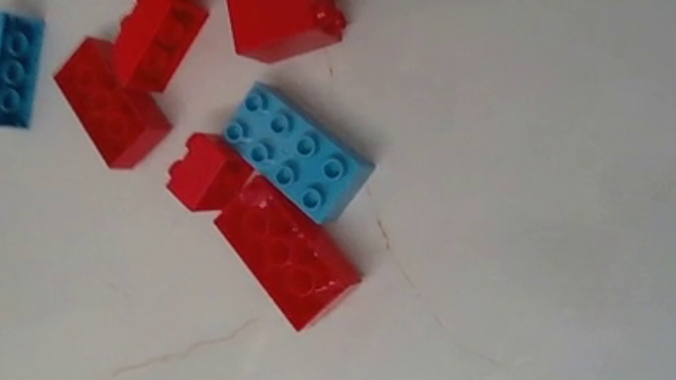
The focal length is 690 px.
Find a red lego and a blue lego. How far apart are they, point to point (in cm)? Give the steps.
Red lego: at (125, 121), depth ≈ 34.4 cm
Blue lego: at (319, 174), depth ≈ 29.4 cm
Offset in the image plane ≈ 9.6 cm
Depth offset = 34.4 − 29.4 = 5.0 cm
Straight-line distance = √(offset in the image plane² + depth offset²) = √(9.6² + 5.0²) = 10.8 cm
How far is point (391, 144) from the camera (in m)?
0.299
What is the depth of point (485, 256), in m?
0.279
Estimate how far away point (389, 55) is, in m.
0.299
